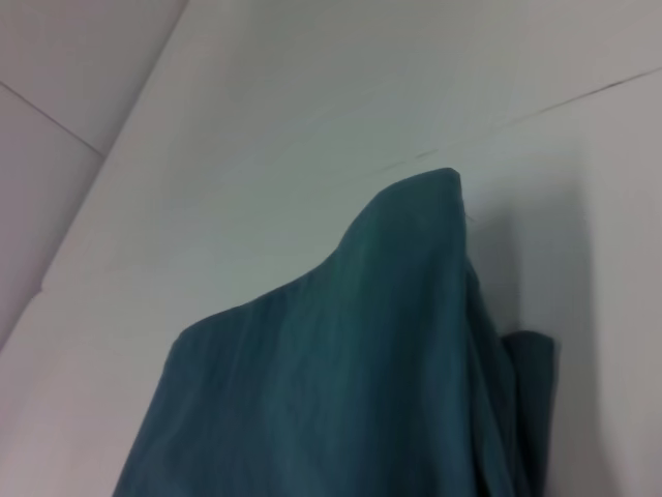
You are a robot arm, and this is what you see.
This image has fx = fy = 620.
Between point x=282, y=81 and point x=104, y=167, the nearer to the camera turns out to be point x=282, y=81.
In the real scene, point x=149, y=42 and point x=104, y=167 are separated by 10 inches, point to point.
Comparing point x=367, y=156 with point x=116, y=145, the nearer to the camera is point x=367, y=156.
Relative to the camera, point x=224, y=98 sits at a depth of 28 inches.
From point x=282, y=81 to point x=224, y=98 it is 4 inches.
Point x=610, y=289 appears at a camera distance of 10 inches.
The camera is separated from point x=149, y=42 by 40 inches.
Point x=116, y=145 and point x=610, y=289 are 32 inches apart.
